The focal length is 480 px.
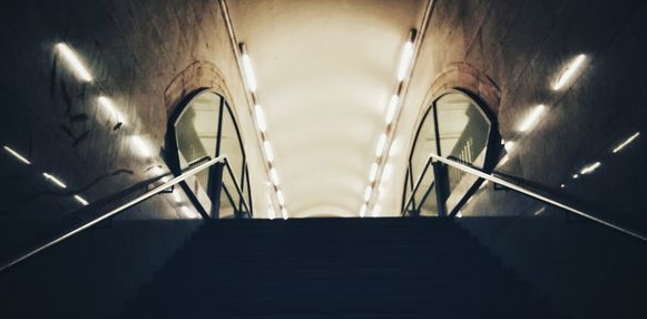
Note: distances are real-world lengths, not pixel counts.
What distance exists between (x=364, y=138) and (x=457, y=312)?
31.9 ft

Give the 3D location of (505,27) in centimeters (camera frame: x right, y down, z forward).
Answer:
(170, -124, 453)

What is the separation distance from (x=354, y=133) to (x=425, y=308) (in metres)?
9.50

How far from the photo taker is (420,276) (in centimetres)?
352

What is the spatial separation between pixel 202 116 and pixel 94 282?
3.37m

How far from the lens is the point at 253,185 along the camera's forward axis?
407 inches

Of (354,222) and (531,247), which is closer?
(531,247)

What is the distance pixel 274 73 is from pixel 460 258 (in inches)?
239

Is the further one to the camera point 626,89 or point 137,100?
point 137,100

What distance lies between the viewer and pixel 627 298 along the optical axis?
8.73ft

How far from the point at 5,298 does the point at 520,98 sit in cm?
392

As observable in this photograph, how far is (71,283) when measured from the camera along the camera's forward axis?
2.72 meters

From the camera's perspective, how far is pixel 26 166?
2.36 metres

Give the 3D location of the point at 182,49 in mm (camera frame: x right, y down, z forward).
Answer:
(-1468, -1138, 5014)

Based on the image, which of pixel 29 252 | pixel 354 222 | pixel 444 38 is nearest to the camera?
pixel 29 252

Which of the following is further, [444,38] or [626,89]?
[444,38]

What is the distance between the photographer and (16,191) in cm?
226

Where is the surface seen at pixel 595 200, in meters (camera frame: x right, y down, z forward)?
(1.68, 0.25, 2.99)

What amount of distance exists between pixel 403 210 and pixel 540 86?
212 inches

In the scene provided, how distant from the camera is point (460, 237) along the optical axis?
14.8ft

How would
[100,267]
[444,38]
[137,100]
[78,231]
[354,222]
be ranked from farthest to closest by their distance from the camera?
1. [444,38]
2. [354,222]
3. [137,100]
4. [100,267]
5. [78,231]

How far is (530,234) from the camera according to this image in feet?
12.8

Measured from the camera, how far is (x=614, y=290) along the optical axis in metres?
2.79
